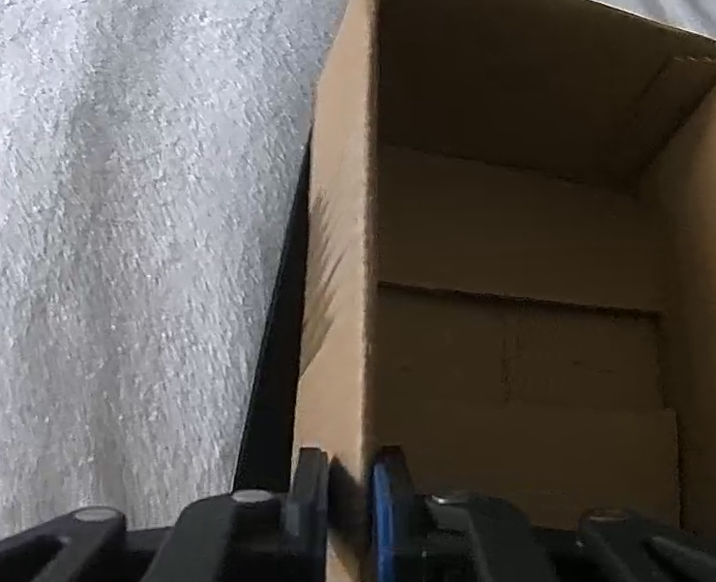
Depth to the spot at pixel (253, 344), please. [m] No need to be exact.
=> Somewhere near 0.25 m.
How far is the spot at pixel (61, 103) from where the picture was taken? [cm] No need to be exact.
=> I'd say 29 cm.
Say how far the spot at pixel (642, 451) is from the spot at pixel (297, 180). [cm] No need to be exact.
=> About 17 cm.
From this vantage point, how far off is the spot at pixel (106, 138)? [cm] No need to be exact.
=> The depth is 29 cm.
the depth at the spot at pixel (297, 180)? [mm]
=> Somewhere near 287 mm.
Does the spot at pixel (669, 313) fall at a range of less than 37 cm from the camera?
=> Yep
